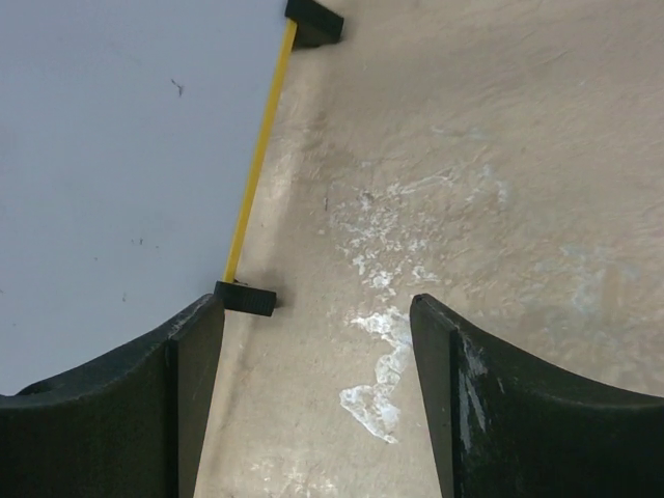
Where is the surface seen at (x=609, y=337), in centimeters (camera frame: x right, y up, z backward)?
(10.3, -3.3, -16.9)

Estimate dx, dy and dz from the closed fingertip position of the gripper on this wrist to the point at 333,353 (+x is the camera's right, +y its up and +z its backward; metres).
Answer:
(0.006, -0.023, -0.074)

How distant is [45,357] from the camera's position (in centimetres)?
18.2

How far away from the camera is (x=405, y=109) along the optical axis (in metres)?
0.22

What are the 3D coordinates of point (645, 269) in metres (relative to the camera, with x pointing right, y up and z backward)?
(0.115, -0.007, -0.166)

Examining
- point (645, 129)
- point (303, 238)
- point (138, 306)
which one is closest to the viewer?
point (645, 129)

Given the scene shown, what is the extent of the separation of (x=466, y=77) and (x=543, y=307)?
10.9cm

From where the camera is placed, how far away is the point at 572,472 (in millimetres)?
63

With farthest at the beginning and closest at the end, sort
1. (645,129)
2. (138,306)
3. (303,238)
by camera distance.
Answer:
(303,238) → (138,306) → (645,129)

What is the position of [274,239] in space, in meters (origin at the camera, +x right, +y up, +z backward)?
(-0.032, 0.005, -0.249)

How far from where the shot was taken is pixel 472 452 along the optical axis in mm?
105

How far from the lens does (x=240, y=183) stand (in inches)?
8.96

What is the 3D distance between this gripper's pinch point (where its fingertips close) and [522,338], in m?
0.09

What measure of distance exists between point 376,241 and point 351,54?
4.06 inches

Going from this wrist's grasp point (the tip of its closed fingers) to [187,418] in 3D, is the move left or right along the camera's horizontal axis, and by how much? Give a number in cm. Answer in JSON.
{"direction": "left", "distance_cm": 3.4}

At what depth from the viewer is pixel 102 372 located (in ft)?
0.28

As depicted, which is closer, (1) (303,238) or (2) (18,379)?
(2) (18,379)

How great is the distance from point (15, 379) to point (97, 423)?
139 millimetres

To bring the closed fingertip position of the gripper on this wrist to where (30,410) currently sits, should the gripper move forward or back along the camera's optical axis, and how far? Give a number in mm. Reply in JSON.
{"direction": "back", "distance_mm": 91}

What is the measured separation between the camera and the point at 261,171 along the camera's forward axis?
0.851 feet

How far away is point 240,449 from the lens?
0.24 m

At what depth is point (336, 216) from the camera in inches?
9.13

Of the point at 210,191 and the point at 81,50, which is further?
the point at 210,191

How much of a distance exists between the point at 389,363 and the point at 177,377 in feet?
0.39

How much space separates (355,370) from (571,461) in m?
0.16

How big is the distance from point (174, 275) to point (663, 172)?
207 mm

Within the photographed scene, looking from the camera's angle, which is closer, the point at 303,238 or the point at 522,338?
the point at 522,338
